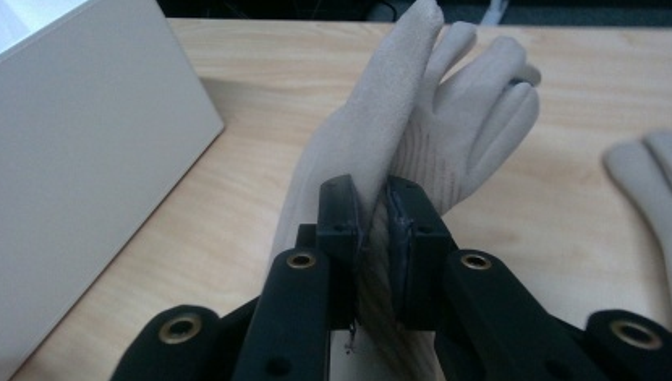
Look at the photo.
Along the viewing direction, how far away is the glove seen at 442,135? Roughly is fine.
142 millimeters
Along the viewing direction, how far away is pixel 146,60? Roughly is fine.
250 millimeters
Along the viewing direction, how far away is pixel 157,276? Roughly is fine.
247 millimeters
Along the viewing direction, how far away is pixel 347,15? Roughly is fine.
1519 millimeters
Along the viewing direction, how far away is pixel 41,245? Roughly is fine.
216 millimeters
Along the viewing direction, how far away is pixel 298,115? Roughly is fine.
332 millimeters
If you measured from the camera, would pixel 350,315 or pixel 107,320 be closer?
pixel 350,315
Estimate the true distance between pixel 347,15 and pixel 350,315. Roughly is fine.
1640 millimeters
